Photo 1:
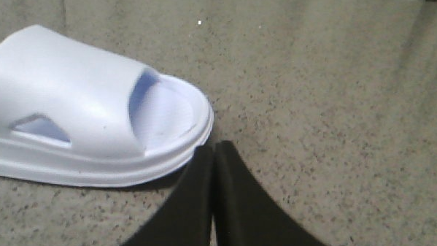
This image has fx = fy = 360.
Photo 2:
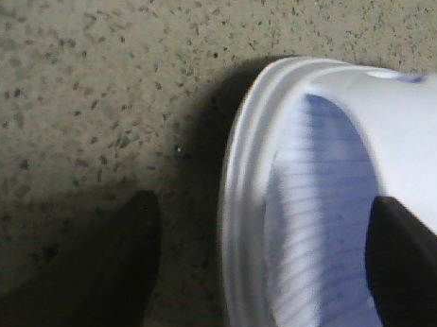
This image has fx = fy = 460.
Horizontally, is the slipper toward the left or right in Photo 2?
right
